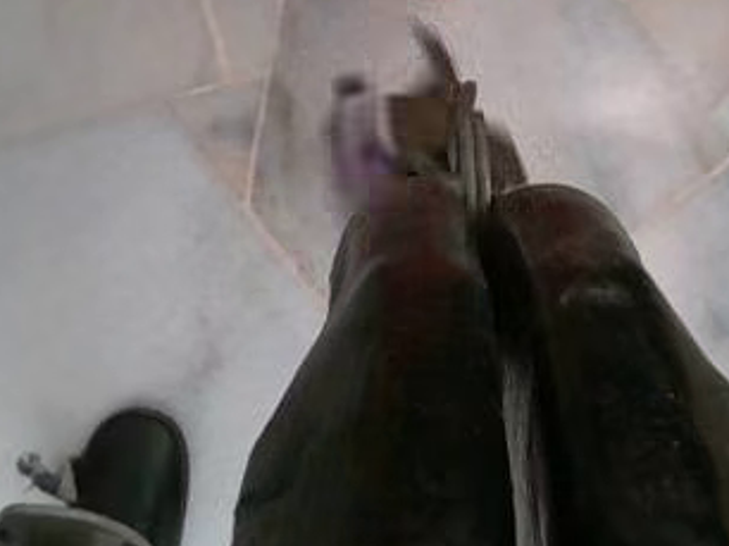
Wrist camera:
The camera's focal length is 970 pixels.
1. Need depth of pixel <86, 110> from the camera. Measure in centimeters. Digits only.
65.3
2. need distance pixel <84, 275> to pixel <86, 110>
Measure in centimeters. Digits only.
11.1
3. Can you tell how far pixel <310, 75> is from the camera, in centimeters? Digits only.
66.9
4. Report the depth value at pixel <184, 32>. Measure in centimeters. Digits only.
65.9
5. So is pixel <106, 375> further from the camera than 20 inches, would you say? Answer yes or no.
yes
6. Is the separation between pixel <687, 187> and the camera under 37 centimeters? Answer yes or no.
no
